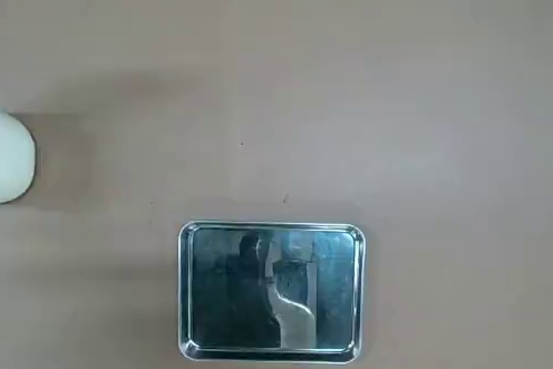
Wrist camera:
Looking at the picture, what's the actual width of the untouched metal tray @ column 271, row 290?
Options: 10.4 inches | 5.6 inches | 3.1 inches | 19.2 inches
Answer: 10.4 inches
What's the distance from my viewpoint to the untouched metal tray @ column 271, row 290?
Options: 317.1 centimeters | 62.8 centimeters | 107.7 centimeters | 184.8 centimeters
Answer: 62.8 centimeters
